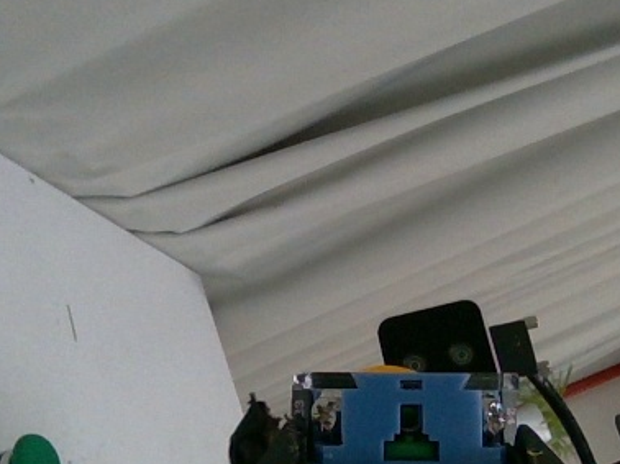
In three-dimensional space, how far apart are the spot at pixel column 520, row 74 and the spot at pixel column 76, row 240, in mm? Tell me briefly.
Roughly 499 mm in a straight line.
Need depth of the spot at pixel column 115, row 7 from the camera. Answer in mm. Answer in a sentence.
The depth is 495 mm.
Is it the case that the spot at pixel column 304, row 110 lies farther from the camera than the spot at pixel column 573, row 269? Return a boolean.
False
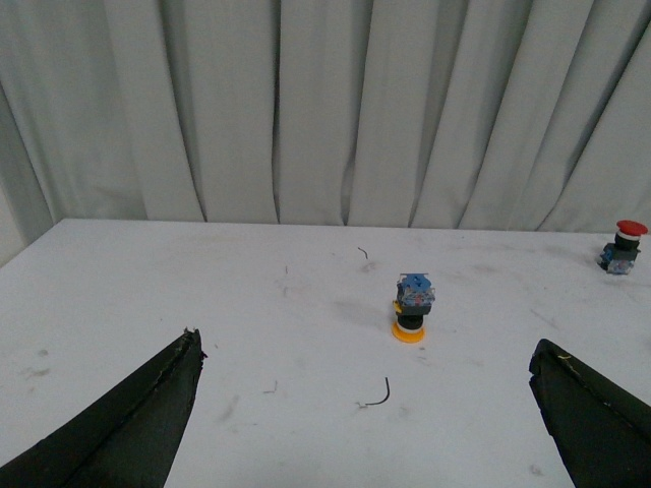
In three-dimensional space, how far apart are the spot at pixel column 421, row 246 and the spot at pixel column 28, row 349, in mm? Tell me briefly.
Roughly 538 mm in a straight line.
Need depth of the spot at pixel column 103, row 319 from the camera. Answer in mm. Answer in a sentence.
The depth is 480 mm.
Is it the case that the spot at pixel column 421, row 246 lies farther from the camera than the spot at pixel column 269, row 423? Return a boolean.
True
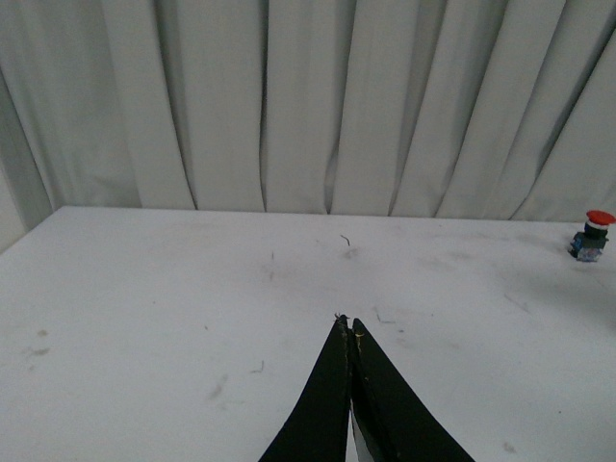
In three-dimensional space, how far apart are the spot at pixel column 276, row 153 and the spot at pixel column 194, row 285, in mm? Tell me briefly.
Roughly 245 mm in a straight line.
Need depth of the spot at pixel column 194, row 285 from the camera. Answer in mm. Answer in a sentence.
The depth is 518 mm.
Is it the case that the spot at pixel column 6, row 173 lies farther from the camera than the spot at pixel column 127, row 315? Return a boolean.
True
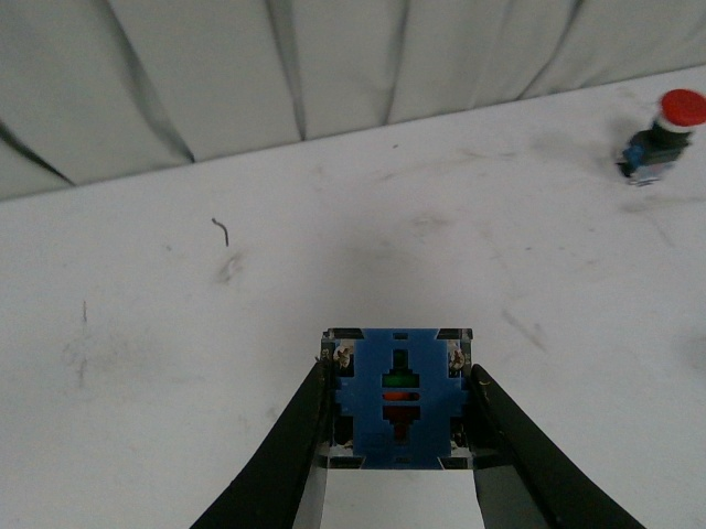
In three-dimensional space, how far apart are the spot at pixel column 56, row 154 and the spot at pixel column 554, row 115, in mm? Tell me briefly.
Roughly 462 mm in a straight line.
Need depth of the spot at pixel column 56, row 154 from the camera. Answer in mm. Answer in a sentence.
The depth is 369 mm.
Is it the case that the spot at pixel column 432, row 78 lies farther from the camera than the spot at pixel column 320, row 460? Return a boolean.
True
